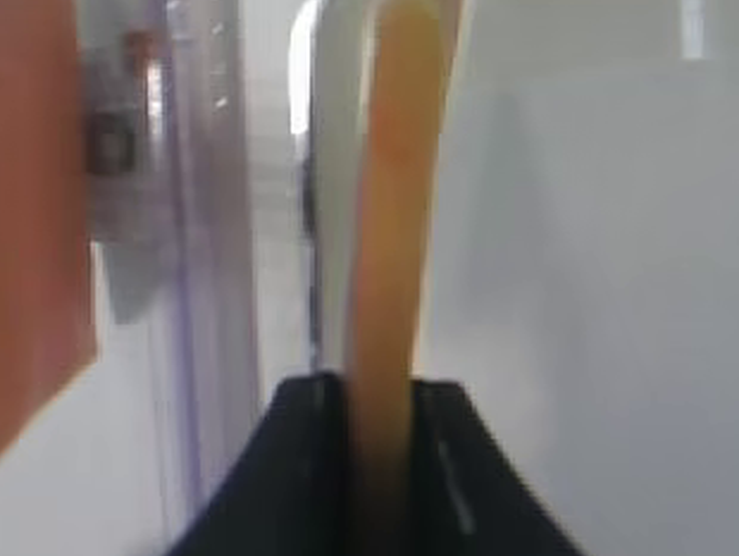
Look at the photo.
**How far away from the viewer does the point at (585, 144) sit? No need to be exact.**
Around 23cm.

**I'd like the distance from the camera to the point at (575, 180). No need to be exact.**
Around 23cm.

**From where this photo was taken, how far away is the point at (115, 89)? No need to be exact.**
Around 22cm.

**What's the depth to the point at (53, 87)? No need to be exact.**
Around 20cm.

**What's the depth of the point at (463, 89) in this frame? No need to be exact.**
Around 23cm.

